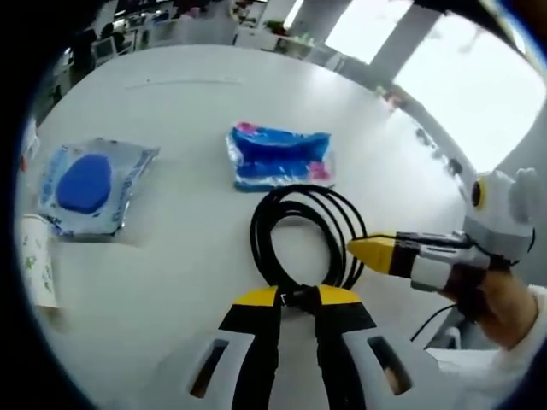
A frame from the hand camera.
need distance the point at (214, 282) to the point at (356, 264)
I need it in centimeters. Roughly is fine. The distance is about 15 cm.
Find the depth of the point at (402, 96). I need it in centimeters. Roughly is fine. That's 79 cm.
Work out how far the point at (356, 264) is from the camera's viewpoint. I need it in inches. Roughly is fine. About 7 in.
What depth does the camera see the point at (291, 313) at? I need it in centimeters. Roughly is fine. Looks like 14 cm.
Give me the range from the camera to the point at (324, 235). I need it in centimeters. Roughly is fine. Roughly 19 cm.
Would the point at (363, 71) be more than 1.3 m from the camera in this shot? yes
